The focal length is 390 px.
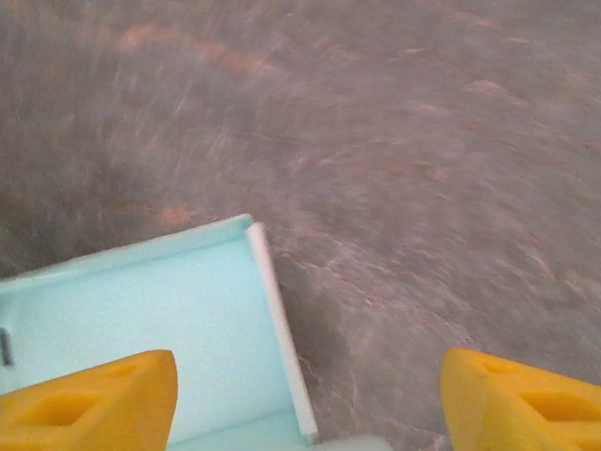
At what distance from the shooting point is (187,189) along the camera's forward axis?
22.6 centimetres

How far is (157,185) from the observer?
0.226m

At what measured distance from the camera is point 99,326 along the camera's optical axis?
0.214m

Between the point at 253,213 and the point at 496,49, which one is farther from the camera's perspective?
the point at 496,49

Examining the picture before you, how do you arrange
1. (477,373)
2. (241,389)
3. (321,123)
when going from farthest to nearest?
1. (321,123)
2. (241,389)
3. (477,373)

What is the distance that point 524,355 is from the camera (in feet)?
0.735

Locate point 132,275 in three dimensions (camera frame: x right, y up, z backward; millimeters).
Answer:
(-94, -28, -218)

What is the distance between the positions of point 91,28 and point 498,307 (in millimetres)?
298

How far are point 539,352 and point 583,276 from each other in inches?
2.17

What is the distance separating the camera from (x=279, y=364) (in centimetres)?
21.6

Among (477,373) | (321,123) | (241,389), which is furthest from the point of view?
(321,123)

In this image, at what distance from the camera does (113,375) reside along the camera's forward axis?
3.08 inches

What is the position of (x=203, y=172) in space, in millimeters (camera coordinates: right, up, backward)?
(-57, 31, -228)

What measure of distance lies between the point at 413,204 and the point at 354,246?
0.144 feet

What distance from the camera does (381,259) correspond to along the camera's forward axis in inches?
8.93

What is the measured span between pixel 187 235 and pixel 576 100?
26.1cm

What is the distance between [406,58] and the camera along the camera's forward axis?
0.244m

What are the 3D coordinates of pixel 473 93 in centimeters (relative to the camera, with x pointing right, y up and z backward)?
(11.0, 8.4, -24.3)

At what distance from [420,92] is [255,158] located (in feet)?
0.366

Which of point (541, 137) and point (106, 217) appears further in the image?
point (541, 137)

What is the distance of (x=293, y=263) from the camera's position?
22.4 cm

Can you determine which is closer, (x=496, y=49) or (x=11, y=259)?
(x=11, y=259)

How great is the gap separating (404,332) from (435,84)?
0.507 feet
